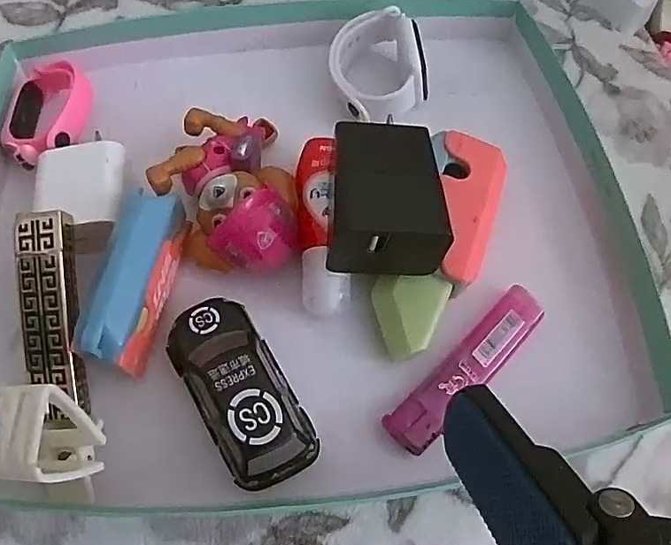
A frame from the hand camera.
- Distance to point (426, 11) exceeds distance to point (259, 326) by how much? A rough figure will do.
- It's 58 millimetres farther away.
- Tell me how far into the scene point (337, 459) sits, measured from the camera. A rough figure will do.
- Approximately 197 millimetres.
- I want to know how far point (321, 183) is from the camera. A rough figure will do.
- Close to 219 millimetres.
